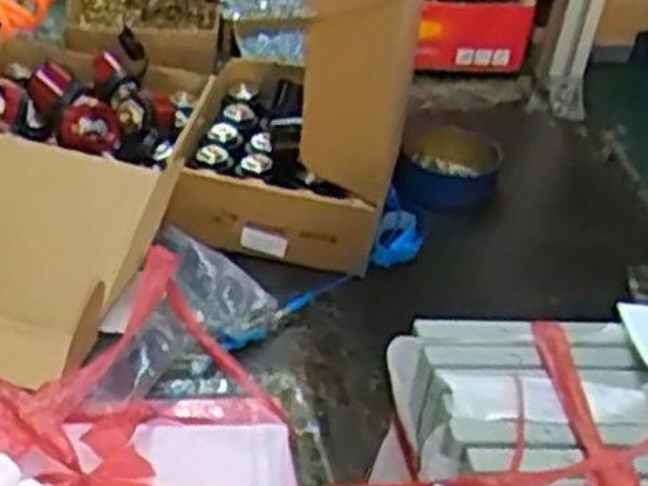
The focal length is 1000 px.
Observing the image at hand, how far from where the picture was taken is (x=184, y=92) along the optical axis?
1.091 meters

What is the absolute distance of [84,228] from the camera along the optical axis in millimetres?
945

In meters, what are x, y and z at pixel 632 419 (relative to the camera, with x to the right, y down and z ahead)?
(0.164, 0.096, 0.566)

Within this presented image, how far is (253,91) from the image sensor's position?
3.608 ft

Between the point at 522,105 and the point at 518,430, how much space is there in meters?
0.852

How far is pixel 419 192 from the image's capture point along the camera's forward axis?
106.5 centimetres

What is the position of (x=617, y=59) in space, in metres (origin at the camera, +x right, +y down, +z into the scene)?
(0.394, -0.246, 1.488)

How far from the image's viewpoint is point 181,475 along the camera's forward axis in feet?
2.150

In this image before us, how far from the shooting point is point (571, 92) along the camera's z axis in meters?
1.301

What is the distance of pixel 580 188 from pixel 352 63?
0.391 m

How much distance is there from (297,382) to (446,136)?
46.6 cm

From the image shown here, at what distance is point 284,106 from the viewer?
1033 mm

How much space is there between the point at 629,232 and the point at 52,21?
0.787 m

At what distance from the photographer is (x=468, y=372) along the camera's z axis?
58.1cm

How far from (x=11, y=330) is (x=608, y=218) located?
2.047 feet

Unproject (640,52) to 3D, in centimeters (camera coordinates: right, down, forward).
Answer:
(42.1, -25.3, 147.7)

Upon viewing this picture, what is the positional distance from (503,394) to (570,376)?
1.56 inches

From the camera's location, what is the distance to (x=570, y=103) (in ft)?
4.326
